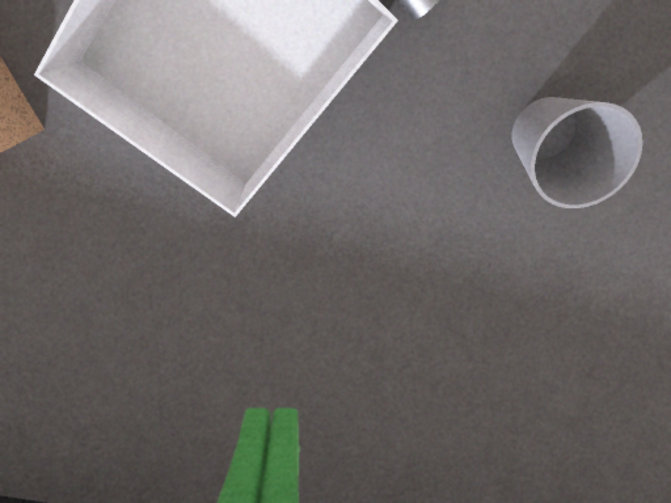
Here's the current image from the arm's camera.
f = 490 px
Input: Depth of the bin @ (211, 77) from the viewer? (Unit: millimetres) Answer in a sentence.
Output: Measured from the camera, the bin @ (211, 77) is 397 millimeters away.
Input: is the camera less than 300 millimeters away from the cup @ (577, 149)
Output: no
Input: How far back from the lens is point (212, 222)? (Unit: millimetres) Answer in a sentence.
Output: From the lens, point (212, 222) is about 463 millimeters away.
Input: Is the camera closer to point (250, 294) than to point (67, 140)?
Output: no
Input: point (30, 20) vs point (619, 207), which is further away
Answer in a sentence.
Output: Between point (619, 207) and point (30, 20), the one that lies farther from the camera is point (619, 207).
